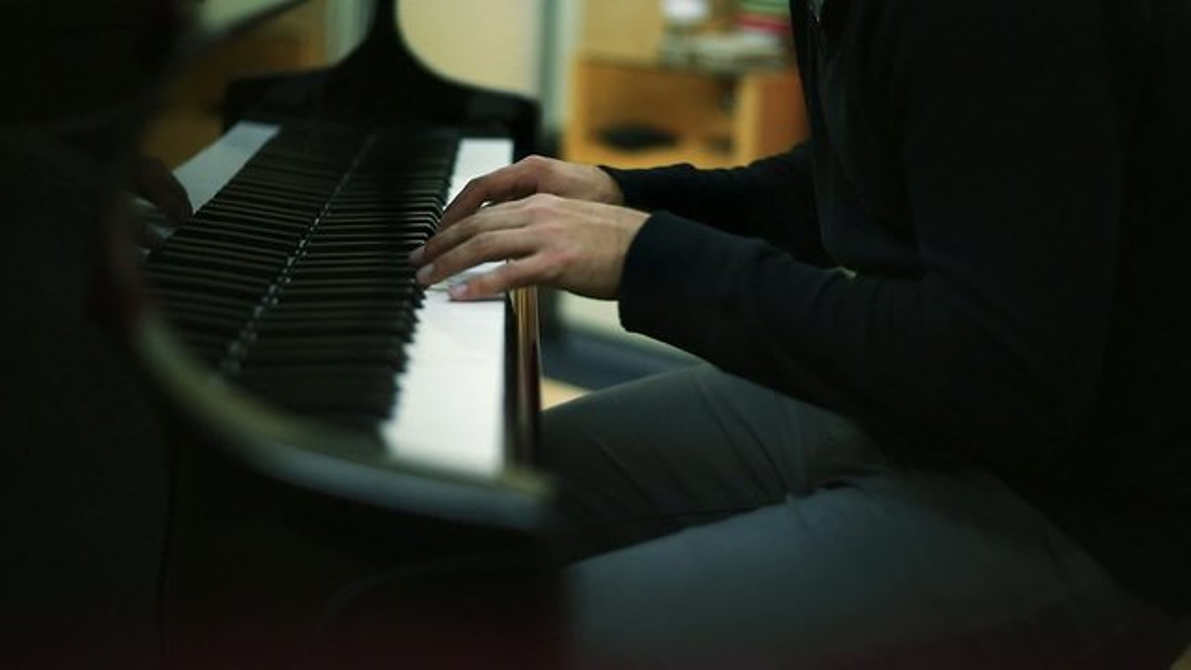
<question>Depth reading at the cuff of sleeve located at column 667, row 280? Measure in m.</question>
<answer>1.71</answer>
<question>How far would I have to move to get from the wooden cabinet located at column 680, row 112 to the cuff of sleeve located at column 667, row 280 in a straight line? Measure in m.</question>
<answer>2.61</answer>
<question>What distance is the wooden cabinet from the camera at? Measure in m.</question>
<answer>4.28</answer>
